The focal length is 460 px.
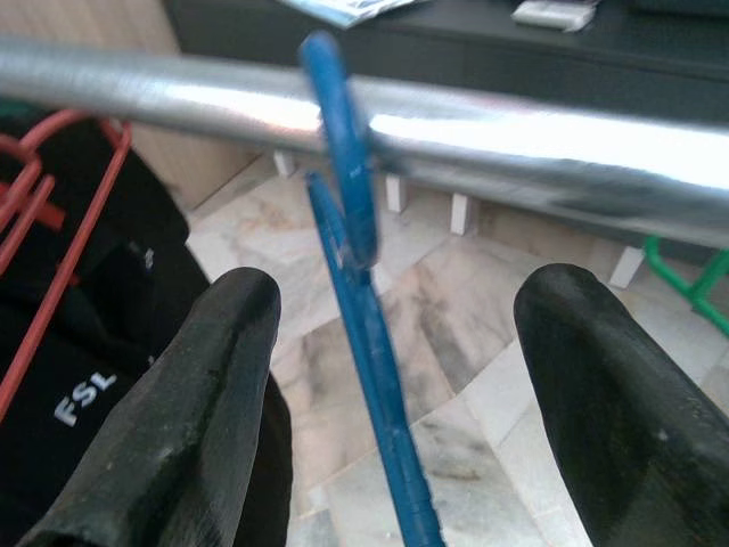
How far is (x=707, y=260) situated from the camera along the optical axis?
76.3 centimetres

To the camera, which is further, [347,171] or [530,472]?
[530,472]

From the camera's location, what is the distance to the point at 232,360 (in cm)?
7.0

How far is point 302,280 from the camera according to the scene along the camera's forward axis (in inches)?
44.78

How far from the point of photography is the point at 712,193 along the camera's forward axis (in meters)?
0.087

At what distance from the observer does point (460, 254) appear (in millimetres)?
1146

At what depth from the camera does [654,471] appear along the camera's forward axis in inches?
2.37

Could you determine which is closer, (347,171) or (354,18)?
(347,171)

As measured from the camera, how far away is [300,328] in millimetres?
1050

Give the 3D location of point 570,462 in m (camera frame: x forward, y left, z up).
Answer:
(0.082, -0.036, -0.034)

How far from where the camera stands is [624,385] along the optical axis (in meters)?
0.065

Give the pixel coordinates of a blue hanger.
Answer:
(361, 332)

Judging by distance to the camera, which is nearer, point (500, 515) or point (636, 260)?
point (500, 515)

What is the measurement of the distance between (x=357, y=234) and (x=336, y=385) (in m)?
0.901

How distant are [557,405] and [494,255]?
1085mm

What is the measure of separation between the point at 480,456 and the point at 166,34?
1169 millimetres

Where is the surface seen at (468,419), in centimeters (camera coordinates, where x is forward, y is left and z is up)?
(88.3, -19.6, -28.0)

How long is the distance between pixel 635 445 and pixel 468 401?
2.910 ft
